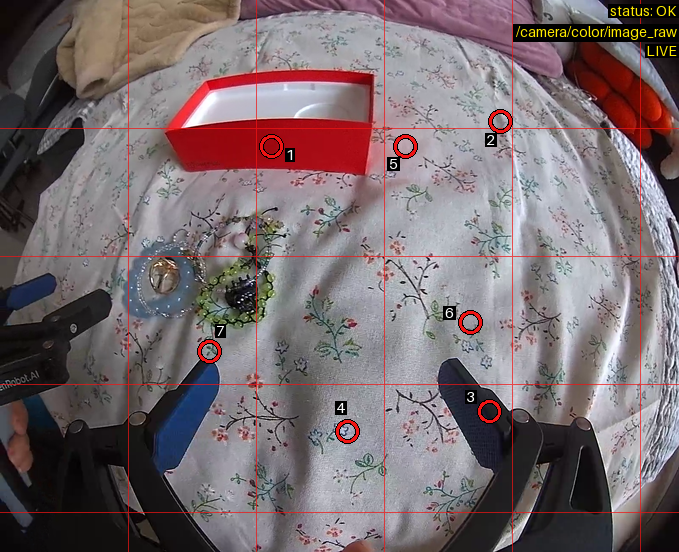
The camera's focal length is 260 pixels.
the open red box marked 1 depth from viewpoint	19 cm
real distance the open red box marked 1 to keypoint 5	13 cm
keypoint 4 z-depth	14 cm
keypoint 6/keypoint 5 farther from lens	keypoint 5
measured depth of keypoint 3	6 cm
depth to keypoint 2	23 cm
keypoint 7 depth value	16 cm
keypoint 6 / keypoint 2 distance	27 cm
